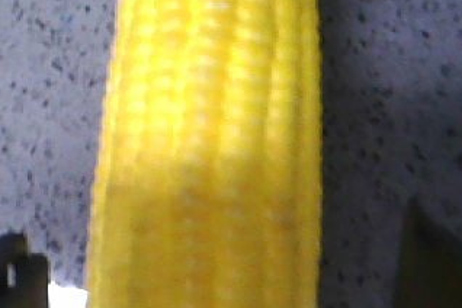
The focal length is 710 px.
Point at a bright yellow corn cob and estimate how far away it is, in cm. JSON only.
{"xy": [204, 265], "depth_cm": 13.5}
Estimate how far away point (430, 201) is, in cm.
18.1
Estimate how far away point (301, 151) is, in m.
0.147
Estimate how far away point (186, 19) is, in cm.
14.1
